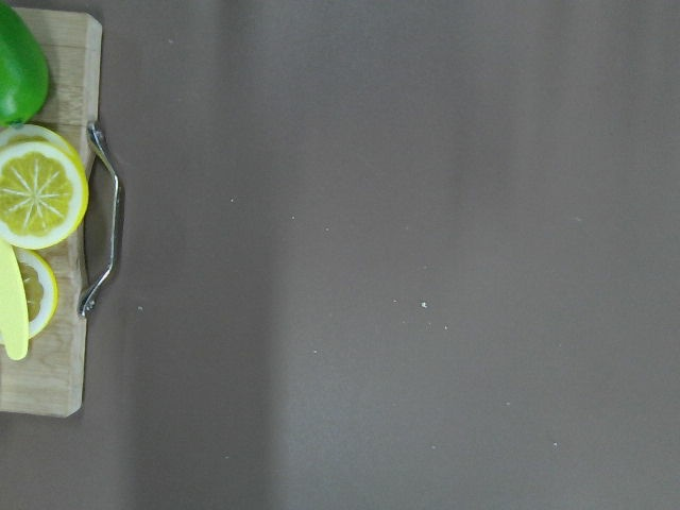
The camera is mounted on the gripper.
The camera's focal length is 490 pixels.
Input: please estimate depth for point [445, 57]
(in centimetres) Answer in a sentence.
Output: The z-distance from the camera to point [445, 57] is 30 centimetres.
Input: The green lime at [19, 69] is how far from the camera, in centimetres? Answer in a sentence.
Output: In camera coordinates, the green lime at [19, 69] has a depth of 25 centimetres.
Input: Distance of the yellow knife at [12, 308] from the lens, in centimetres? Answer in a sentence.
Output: The yellow knife at [12, 308] is at a depth of 28 centimetres.
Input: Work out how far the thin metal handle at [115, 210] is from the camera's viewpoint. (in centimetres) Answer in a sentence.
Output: The thin metal handle at [115, 210] has a depth from the camera of 30 centimetres.
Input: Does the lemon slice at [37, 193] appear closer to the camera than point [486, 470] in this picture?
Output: Yes
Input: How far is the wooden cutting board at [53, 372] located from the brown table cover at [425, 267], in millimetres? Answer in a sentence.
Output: The straight-line distance between the wooden cutting board at [53, 372] and the brown table cover at [425, 267] is 234 millimetres.
